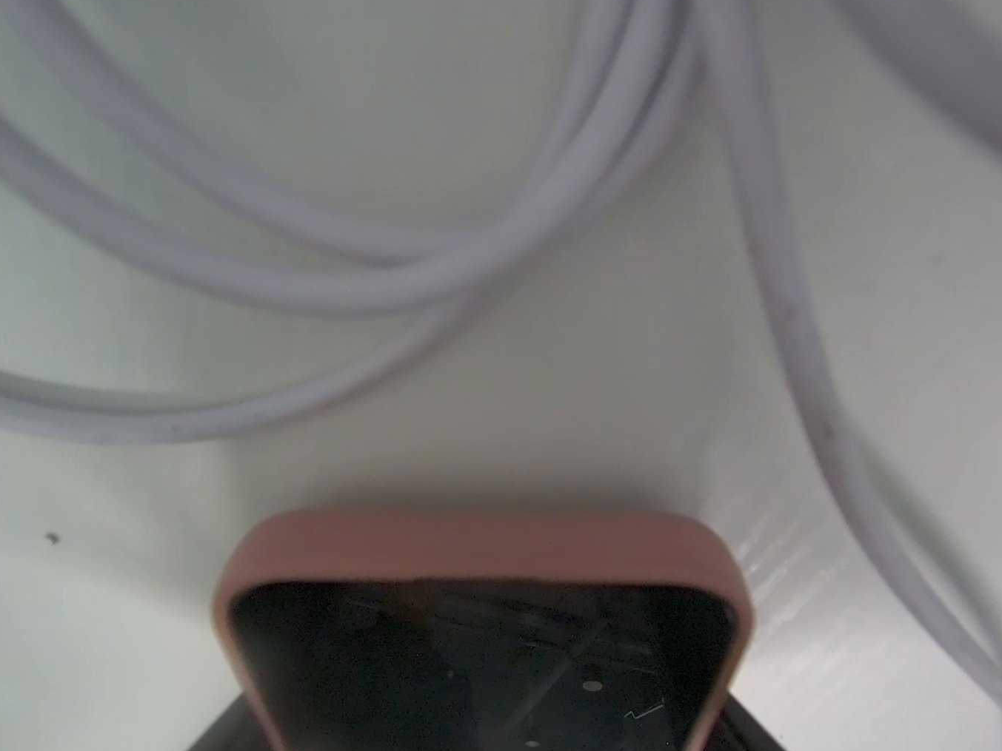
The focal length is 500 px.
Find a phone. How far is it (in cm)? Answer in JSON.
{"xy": [484, 667], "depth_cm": 7.3}
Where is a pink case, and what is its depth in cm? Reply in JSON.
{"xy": [316, 544], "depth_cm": 6.8}
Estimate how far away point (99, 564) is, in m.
0.09
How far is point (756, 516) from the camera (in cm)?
8.0
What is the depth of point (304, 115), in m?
0.05
